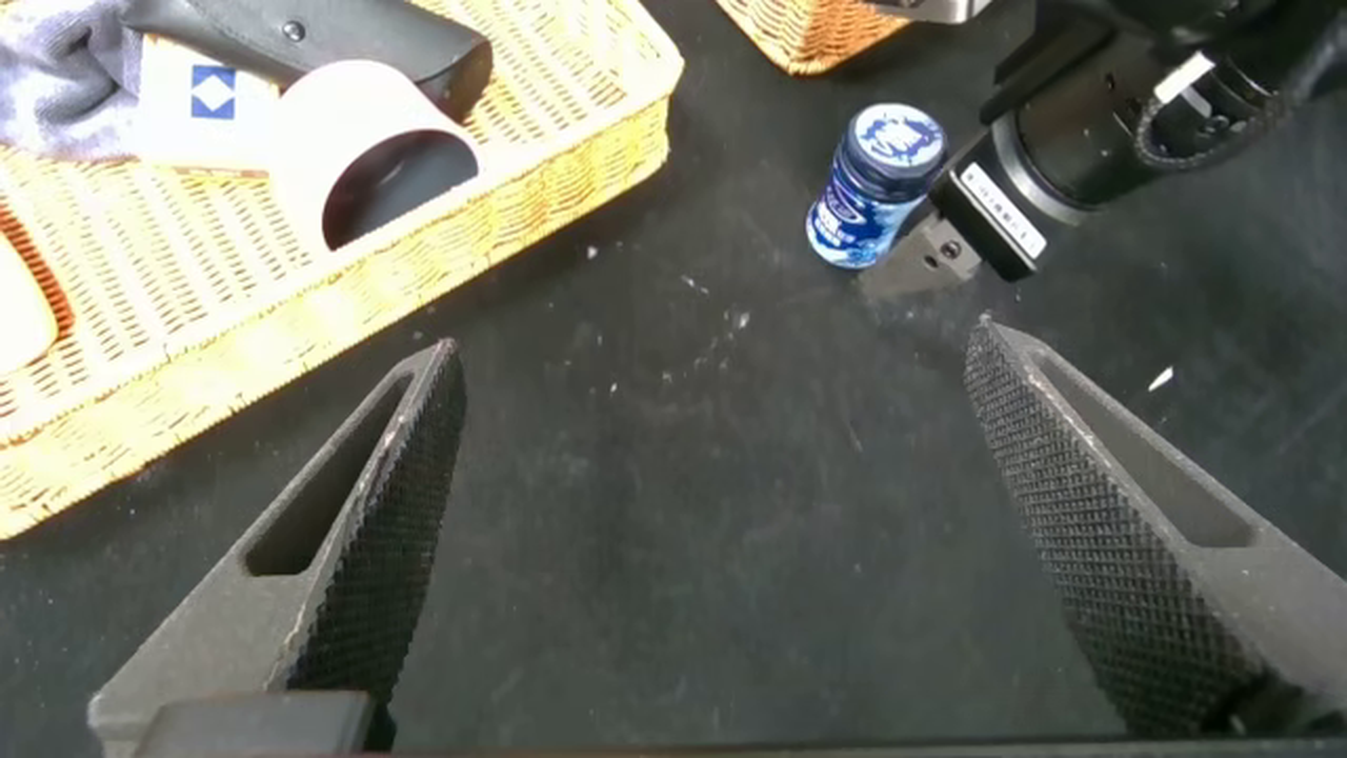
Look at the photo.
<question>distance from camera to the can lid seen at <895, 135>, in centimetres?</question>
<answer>31.2</answer>
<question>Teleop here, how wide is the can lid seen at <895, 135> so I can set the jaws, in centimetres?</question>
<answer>4.5</answer>
